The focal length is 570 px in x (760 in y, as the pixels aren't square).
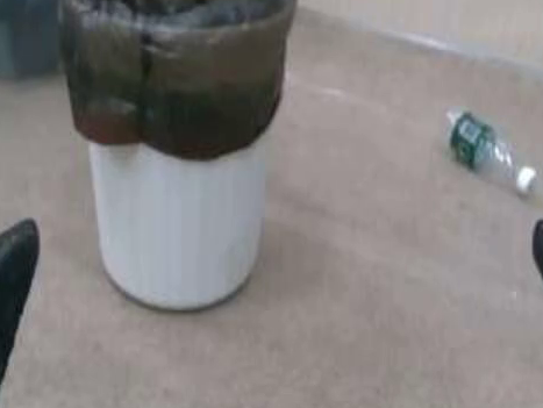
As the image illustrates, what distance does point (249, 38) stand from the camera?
0.48m

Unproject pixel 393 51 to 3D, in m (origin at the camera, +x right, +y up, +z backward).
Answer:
(0.289, 0.272, -1.380)

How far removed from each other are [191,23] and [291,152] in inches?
17.70

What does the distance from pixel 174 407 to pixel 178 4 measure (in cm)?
36.4

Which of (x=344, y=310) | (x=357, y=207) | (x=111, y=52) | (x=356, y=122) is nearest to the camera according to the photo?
(x=111, y=52)

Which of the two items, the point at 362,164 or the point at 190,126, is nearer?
the point at 190,126

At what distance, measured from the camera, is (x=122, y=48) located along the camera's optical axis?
0.47 metres

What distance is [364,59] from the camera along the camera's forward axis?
1.31 meters

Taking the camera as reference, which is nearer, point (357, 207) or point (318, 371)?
point (318, 371)

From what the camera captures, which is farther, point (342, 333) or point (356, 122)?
point (356, 122)

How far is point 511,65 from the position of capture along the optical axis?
1.40 meters

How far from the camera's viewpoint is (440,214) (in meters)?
0.81

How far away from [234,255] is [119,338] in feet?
0.42

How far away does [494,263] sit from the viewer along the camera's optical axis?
729 mm

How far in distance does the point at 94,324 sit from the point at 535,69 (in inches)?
48.04

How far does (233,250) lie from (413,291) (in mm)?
227

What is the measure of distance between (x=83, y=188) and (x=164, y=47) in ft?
1.16

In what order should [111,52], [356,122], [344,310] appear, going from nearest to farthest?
[111,52], [344,310], [356,122]

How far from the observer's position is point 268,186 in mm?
816

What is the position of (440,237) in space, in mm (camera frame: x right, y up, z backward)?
(222, -34, -763)

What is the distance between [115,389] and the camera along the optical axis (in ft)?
1.60

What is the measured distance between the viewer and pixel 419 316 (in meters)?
0.62

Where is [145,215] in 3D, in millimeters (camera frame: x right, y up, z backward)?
(-119, -9, -528)
